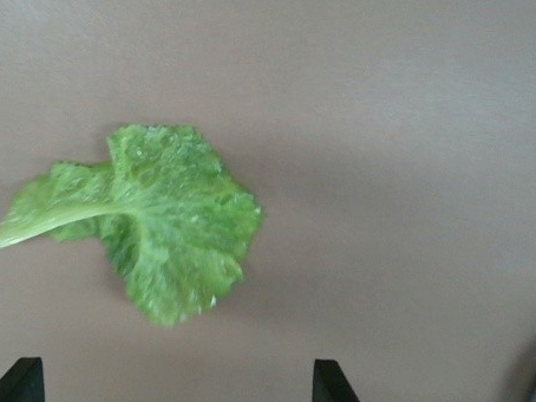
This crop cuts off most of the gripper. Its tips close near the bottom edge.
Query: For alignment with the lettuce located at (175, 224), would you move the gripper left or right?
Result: left
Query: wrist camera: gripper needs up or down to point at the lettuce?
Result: up
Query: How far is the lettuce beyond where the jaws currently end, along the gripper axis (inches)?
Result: 5.6 in
